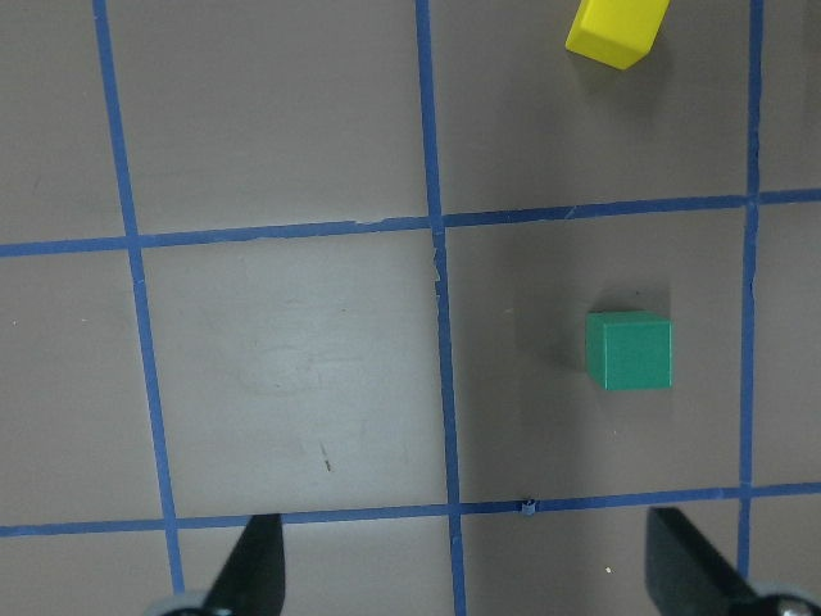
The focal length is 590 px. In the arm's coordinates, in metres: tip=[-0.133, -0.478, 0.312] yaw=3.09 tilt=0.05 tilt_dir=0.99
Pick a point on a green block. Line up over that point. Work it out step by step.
Green block: pixel (629, 343)
Going straight down, the gripper lands at: (439, 324)
Offset right in the image ≈ 0.135 m
Offset up in the image ≈ -0.006 m
Image right, in the arm's axes = (cos(yaw), sin(yaw)) = (cos(3.09), sin(3.09)) = (-0.999, 0.052)
Image up, in the arm's axes = (-sin(yaw), cos(yaw)) = (-0.052, -0.999)
Move = offset right × image right + offset up × image up = 0.135 × (-0.999, 0.052) + (-0.006) × (-0.052, -0.999) = (-0.135, 0.013) m
Target = tip + move = (-0.133, -0.478) + (-0.135, 0.013) = (-0.268, -0.465) m
Distance to move = √((-0.135)² + 0.013²) = 0.136 m
Lined up before the move (within 0.02 m)? 0.136 ≥ 0.02, so no
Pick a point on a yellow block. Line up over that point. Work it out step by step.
Yellow block: pixel (613, 32)
Going straight down, the gripper lands at: (439, 324)
Offset right in the image ≈ 0.115 m
Offset up in the image ≈ 0.204 m
Image right, in the arm's axes = (cos(yaw), sin(yaw)) = (cos(3.09), sin(3.09)) = (-0.999, 0.052)
Image up, in the arm's axes = (-sin(yaw), cos(yaw)) = (-0.052, -0.999)
Move = offset right × image right + offset up × image up = 0.115 × (-0.999, 0.052) + 0.204 × (-0.052, -0.999) = (-0.125, -0.198) m
Target = tip + move = (-0.133, -0.478) + (-0.125, -0.198) = (-0.258, -0.676) m
Distance to move = √((-0.125)² + (-0.198)²) = 0.234 m
Lined up before the move (within 0.02 m)? 0.234 ≥ 0.02, so no
